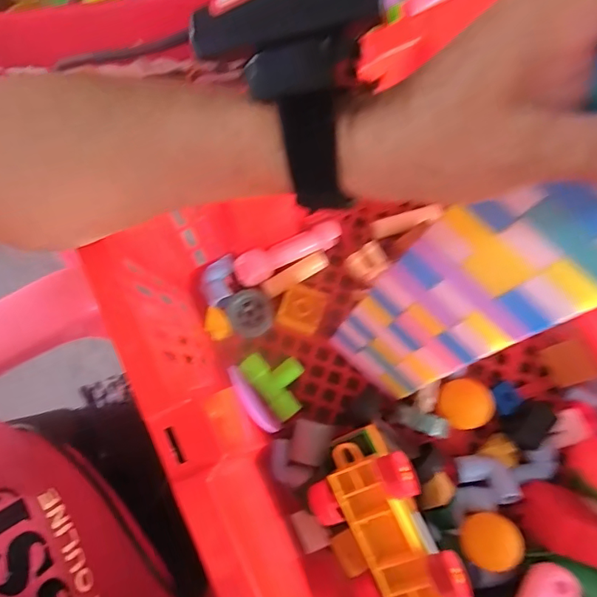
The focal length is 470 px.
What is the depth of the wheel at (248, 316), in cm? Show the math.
Edges: (239, 290), (262, 335)
True size ≈ 4.1 cm
Apparent size = √((262 - 239)² + (335 - 290)²) = 51 px
Depth = focal length · true size / apparent size = 470 · 4.1 / 51 = 37.8 cm
